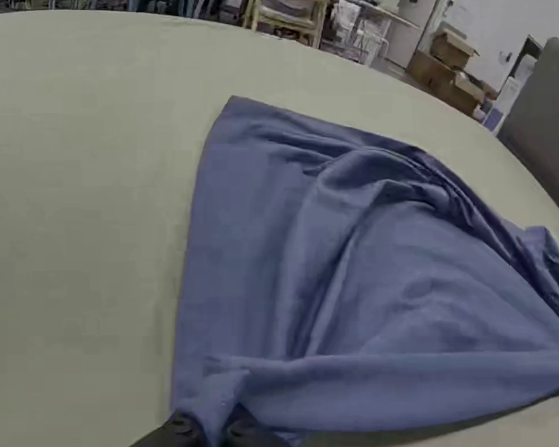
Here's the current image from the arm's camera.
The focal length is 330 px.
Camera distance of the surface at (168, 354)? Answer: 17.1 cm
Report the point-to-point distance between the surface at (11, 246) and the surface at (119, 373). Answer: 12.6 cm
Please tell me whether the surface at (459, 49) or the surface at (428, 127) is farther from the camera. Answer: the surface at (459, 49)
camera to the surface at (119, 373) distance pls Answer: 15.4 cm
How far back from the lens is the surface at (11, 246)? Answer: 18.1 cm
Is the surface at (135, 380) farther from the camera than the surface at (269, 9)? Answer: no
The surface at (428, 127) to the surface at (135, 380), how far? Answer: 80.2 cm
